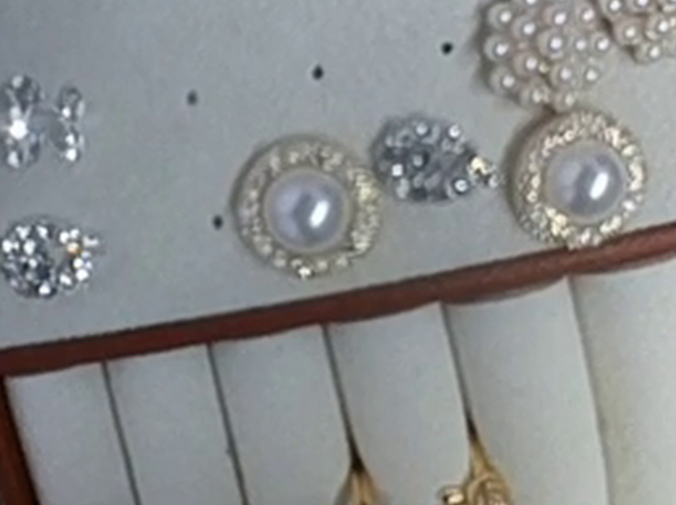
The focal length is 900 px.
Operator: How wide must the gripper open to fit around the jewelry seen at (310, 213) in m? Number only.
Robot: 0.016
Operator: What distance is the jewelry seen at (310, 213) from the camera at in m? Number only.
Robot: 0.098
